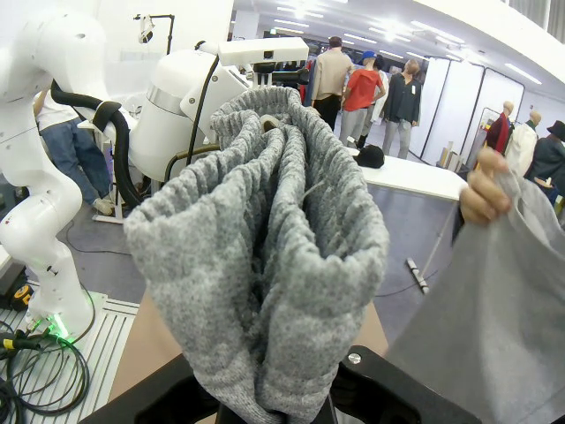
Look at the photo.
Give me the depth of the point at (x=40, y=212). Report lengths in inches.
Approx. 20.9 inches

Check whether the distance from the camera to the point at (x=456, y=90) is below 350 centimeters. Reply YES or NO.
NO

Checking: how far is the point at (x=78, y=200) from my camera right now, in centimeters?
Approx. 63.6 centimeters

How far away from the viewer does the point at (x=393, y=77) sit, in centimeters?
Approx. 392.8 centimeters

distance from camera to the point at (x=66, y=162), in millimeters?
Approx. 2163 millimeters

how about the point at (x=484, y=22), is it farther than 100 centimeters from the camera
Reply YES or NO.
YES

